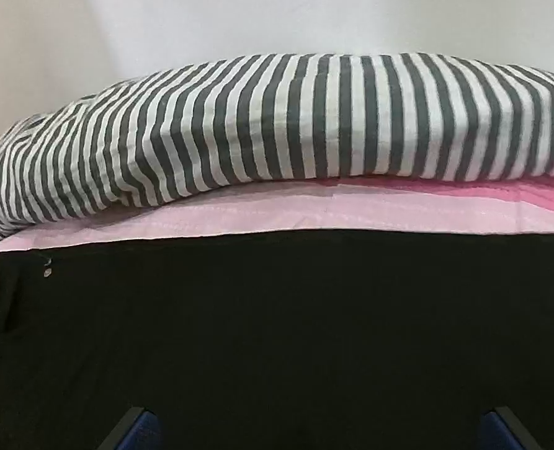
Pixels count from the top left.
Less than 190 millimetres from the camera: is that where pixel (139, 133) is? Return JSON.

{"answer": false}

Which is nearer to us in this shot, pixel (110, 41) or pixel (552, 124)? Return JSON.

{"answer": "pixel (552, 124)"}

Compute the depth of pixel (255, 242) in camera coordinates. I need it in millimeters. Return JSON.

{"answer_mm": 272}

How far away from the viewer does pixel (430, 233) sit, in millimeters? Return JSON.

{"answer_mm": 238}

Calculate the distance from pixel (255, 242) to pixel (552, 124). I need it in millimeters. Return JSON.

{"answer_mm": 238}

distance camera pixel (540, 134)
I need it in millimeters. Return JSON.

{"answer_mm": 227}

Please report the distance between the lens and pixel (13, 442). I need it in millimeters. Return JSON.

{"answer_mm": 179}

